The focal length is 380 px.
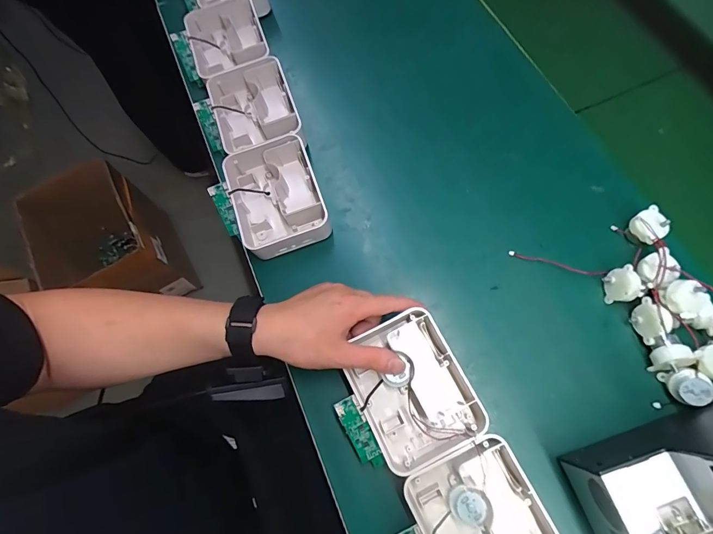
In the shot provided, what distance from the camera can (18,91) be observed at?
147.2 centimetres

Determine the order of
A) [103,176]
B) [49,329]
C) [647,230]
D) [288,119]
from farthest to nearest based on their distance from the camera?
[103,176] > [288,119] > [647,230] > [49,329]

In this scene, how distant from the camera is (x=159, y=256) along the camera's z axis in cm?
98.8

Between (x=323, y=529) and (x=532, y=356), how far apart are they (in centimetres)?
30.2

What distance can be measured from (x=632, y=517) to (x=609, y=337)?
6.61 inches

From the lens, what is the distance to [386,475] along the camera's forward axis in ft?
1.205

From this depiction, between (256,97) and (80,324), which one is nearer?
(80,324)

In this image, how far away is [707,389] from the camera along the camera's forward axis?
335 millimetres

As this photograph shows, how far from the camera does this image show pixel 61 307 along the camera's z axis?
1.123 feet

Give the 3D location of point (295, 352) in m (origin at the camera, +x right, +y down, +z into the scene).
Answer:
(-0.054, 0.076, 0.338)

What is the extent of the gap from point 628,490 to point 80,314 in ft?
1.527

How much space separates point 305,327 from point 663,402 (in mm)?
344

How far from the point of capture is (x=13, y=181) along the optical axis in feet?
4.343

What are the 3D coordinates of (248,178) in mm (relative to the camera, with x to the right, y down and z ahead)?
(-132, -108, 466)

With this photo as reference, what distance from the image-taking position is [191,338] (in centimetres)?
34.3

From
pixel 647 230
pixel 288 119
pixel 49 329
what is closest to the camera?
pixel 49 329

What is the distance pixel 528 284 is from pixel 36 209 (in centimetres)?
135.4

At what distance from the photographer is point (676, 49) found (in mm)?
736

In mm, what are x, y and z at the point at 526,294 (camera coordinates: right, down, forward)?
(184, 30, 412)

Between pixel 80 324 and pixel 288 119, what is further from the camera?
pixel 288 119

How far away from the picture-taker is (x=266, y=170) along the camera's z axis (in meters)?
0.486

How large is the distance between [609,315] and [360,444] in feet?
0.931

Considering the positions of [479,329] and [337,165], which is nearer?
[479,329]
